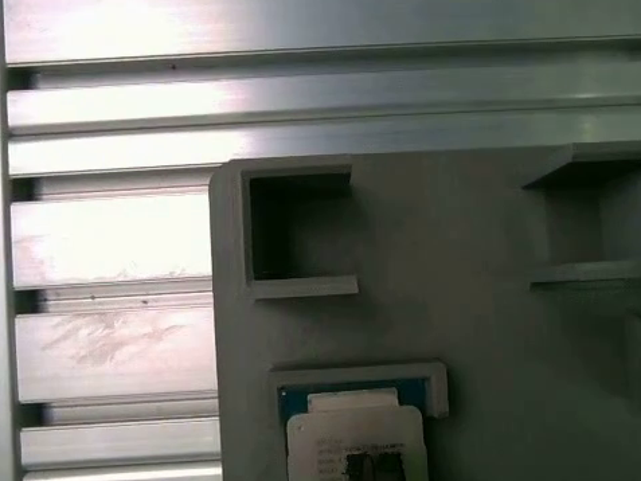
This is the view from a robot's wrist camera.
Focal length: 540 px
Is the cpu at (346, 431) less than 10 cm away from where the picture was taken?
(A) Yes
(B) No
B
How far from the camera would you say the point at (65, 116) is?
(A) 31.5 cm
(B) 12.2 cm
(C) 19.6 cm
C
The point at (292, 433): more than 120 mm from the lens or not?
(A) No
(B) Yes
B
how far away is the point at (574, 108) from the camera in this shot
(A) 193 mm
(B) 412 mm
A
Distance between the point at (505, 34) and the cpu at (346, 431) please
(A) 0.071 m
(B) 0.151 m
B
